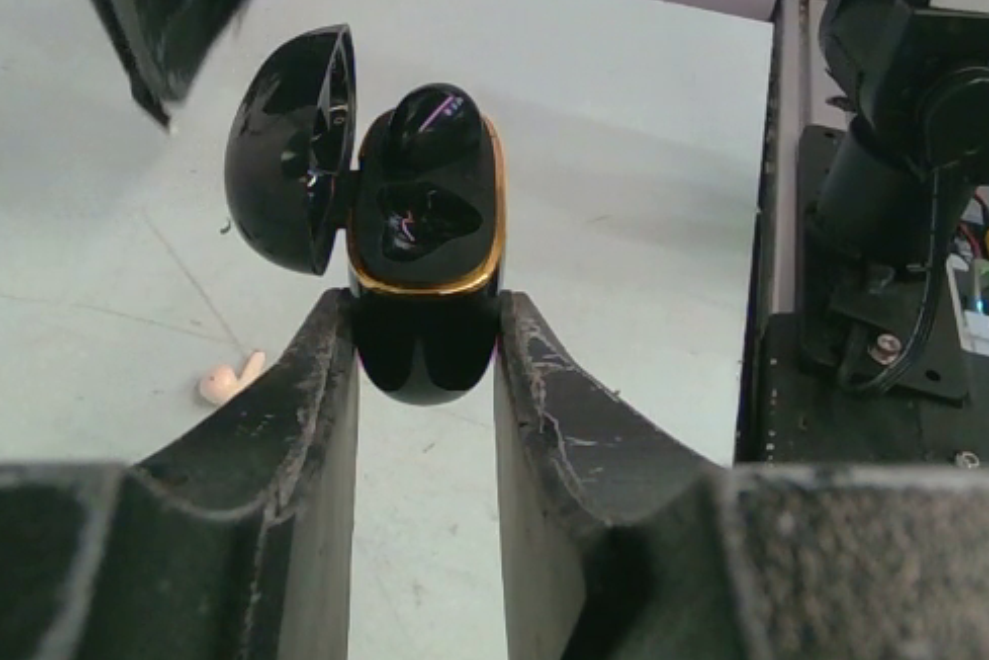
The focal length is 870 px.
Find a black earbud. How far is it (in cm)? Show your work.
Location: (435, 140)
Edges: (386, 141), (478, 111)
Size in the image = √((478 − 386)² + (141 − 111)²) = 97 px
Real size ≈ 1.6 cm
Distance = focal length × real size / size in the image = 870 × 1.6 / 97 = 14.4 cm
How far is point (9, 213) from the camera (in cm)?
42.8
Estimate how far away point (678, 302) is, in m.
0.411
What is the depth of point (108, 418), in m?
0.338
